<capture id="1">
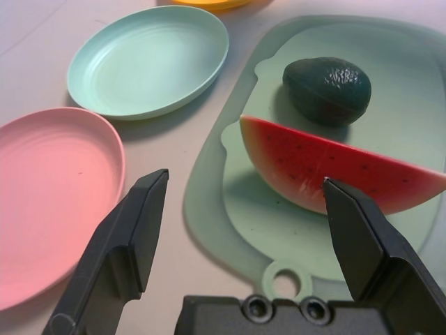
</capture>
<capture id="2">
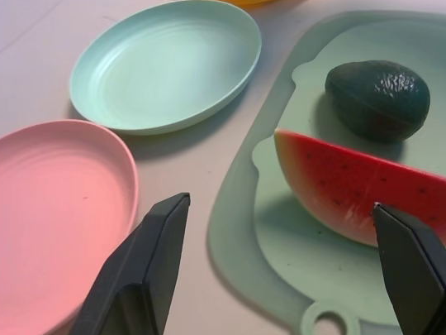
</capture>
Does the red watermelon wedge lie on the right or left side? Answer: right
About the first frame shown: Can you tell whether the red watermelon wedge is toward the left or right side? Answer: right
